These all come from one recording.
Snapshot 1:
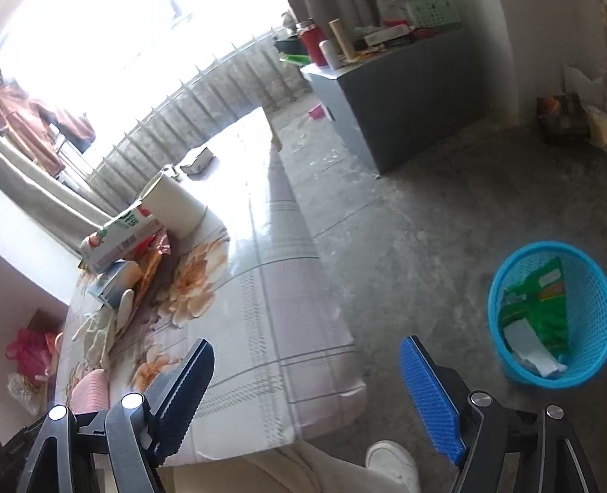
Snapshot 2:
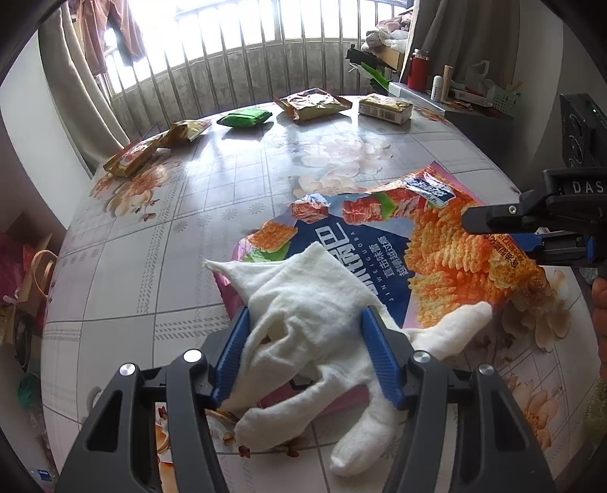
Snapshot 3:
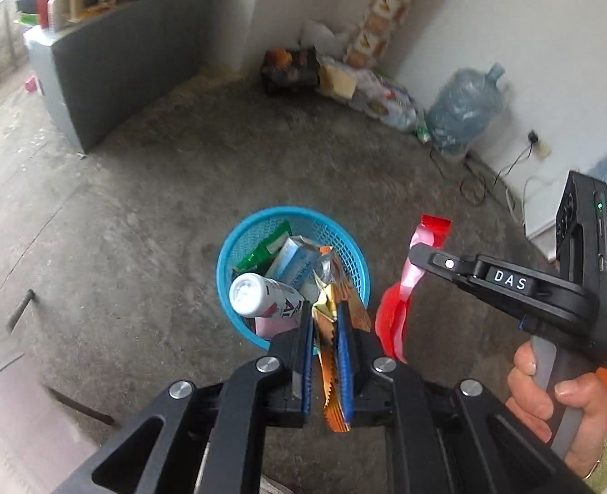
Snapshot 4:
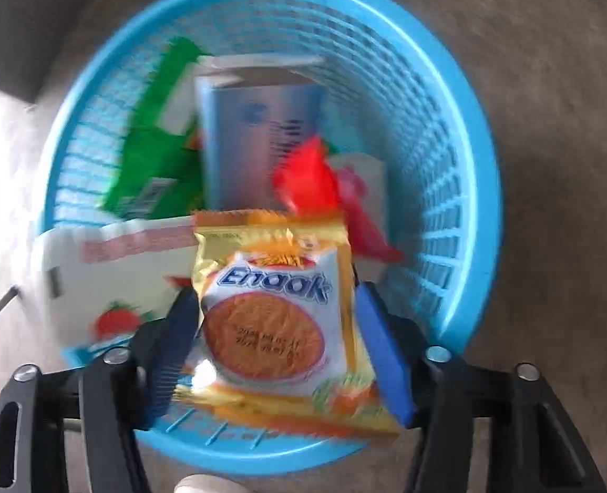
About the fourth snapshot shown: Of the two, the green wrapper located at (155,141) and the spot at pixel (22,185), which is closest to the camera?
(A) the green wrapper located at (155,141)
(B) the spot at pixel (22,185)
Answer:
(A)
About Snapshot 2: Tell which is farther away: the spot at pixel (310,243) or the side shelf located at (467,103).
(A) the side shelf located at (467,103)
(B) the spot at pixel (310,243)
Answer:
(A)
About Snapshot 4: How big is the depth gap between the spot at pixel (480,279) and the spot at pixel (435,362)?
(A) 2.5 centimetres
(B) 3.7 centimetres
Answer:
(A)
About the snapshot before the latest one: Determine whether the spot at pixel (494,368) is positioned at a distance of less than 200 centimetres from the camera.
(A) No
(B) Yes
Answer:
(B)
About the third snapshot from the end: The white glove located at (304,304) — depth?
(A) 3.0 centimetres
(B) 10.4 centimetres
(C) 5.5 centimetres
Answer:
(B)
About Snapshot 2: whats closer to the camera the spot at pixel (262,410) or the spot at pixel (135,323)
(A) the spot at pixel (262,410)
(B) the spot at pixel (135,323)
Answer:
(A)
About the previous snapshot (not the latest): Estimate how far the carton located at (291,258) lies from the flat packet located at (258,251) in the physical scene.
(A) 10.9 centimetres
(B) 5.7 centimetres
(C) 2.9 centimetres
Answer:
(B)
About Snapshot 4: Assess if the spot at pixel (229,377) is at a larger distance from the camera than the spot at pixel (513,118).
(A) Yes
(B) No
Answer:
(B)
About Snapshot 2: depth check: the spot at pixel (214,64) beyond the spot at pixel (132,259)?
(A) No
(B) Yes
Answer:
(B)
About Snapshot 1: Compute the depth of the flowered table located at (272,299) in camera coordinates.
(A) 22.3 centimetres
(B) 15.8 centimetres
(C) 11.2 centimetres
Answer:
(A)
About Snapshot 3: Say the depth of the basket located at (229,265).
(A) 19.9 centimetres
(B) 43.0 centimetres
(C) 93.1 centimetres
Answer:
(B)
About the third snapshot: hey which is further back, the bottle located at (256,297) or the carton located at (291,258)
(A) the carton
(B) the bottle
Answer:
(A)
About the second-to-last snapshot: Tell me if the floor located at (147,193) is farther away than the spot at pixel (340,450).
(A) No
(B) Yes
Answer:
(B)
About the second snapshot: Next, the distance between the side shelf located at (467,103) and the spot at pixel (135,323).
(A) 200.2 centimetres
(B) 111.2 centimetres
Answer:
(B)
